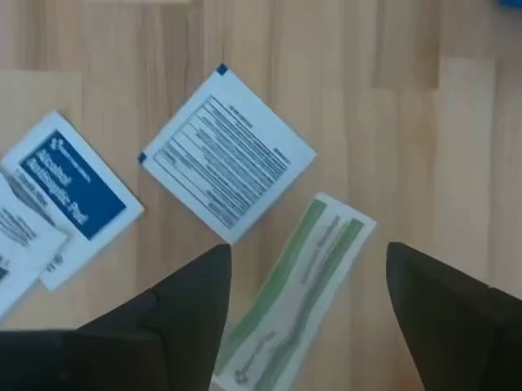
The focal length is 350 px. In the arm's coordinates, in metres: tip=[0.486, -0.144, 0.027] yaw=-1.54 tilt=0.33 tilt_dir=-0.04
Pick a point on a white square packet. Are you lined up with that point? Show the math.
White square packet: at (227, 163)
Where the gripper would land: (303, 242)
Gap right in the picture ≈ -0.029 m
Gap up in the picture ≈ 0.030 m
Picture right, in the arm's axes = (cos(yaw), sin(yaw)) = (cos(-1.54), sin(-1.54)) = (0.031, -1.000)
Picture up, in the arm's axes = (-sin(yaw), cos(yaw)) = (1.000, 0.031)
Move = gap right × picture right + gap up × picture up = -0.029 × (0.031, -1.000) + 0.030 × (1.000, 0.031) = (0.029, 0.030) m
New position = tip + move = (0.486, -0.144) + (0.029, 0.030) = (0.515, -0.114) m
Distance to move = √(0.029² + 0.030²) = 0.042 m
Lined up (within 0.02 m)? 0.042 ≥ 0.02, so no
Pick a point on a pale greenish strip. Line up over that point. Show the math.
Pale greenish strip: at (298, 292)
Where the gripper would land: (303, 242)
Gap right in the picture ≈ -0.002 m
Gap up in the picture ≈ -0.021 m
Picture right, in the arm's axes = (cos(yaw), sin(yaw)) = (cos(-1.54), sin(-1.54)) = (0.031, -1.000)
Picture up, in the arm's axes = (-sin(yaw), cos(yaw)) = (1.000, 0.031)
Move = gap right × picture right + gap up × picture up = -0.002 × (0.031, -1.000) + (-0.021) × (1.000, 0.031) = (-0.021, 0.001) m
New position = tip + move = (0.486, -0.144) + (-0.021, 0.001) = (0.465, -0.143) m
Distance to move = √((-0.021)² + 0.001²) = 0.021 m
Lined up to begin with (within 0.02 m)? 0.021 ≥ 0.02, so no
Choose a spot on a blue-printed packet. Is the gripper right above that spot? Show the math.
Blue-printed packet: at (71, 186)
Where the gripper would land: (303, 242)
Gap right in the picture ≈ -0.089 m
Gap up in the picture ≈ 0.022 m
Picture right, in the arm's axes = (cos(yaw), sin(yaw)) = (cos(-1.54), sin(-1.54)) = (0.031, -1.000)
Picture up, in the arm's axes = (-sin(yaw), cos(yaw)) = (1.000, 0.031)
Move = gap right × picture right + gap up × picture up = -0.089 × (0.031, -1.000) + 0.022 × (1.000, 0.031) = (0.019, 0.090) m
New position = tip + move = (0.486, -0.144) + (0.019, 0.090) = (0.505, -0.054) m
Distance to move = √(0.019² + 0.090²) = 0.092 m
Lined up (within 0.02 m)? 0.092 ≥ 0.02, so no
